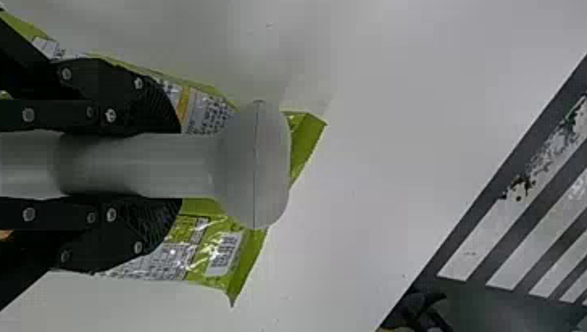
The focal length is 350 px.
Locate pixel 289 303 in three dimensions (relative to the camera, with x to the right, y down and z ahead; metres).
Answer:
(-0.005, 0.160, 0.407)

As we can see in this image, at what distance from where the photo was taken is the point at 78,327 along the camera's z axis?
29.6 centimetres

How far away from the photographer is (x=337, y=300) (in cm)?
44.9

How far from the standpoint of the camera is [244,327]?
1.294 ft

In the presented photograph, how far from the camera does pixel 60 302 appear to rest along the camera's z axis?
276 millimetres

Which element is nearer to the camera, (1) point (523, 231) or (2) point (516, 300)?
(1) point (523, 231)

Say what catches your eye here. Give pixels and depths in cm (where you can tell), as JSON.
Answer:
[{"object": "scanner", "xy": [255, 165]}, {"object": "bag", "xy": [221, 253], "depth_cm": 24.3}]

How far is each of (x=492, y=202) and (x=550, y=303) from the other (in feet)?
8.766

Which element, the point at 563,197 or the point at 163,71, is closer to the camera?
the point at 163,71

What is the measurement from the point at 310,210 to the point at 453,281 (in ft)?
8.030

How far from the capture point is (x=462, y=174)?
1.401 feet

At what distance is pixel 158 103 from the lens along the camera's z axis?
0.193m

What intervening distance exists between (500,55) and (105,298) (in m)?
0.436

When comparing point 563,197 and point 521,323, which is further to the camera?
point 521,323

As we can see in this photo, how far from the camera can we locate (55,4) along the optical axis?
184 mm

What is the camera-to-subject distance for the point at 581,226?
2.957 m

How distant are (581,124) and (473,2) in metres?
2.365

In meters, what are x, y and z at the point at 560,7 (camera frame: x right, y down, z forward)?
(0.271, -0.162, 0.354)
